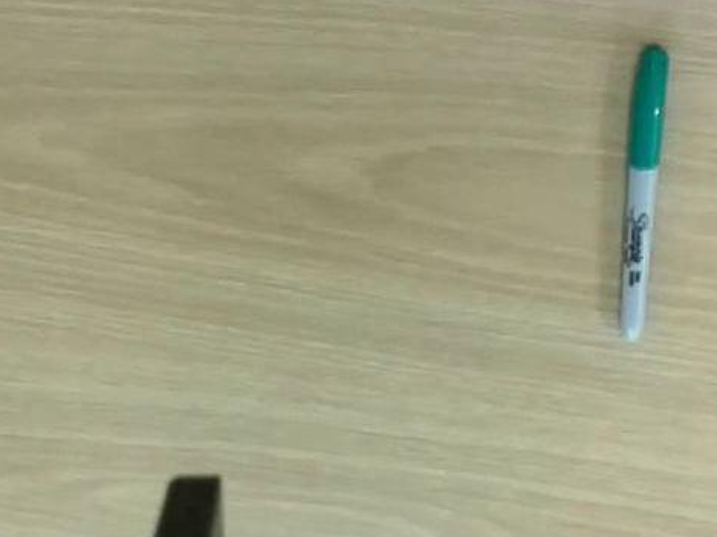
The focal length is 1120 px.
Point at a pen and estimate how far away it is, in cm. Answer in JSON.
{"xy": [650, 75], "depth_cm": 45.7}
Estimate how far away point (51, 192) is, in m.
0.52
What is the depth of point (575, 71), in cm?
47.0
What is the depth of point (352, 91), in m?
0.48
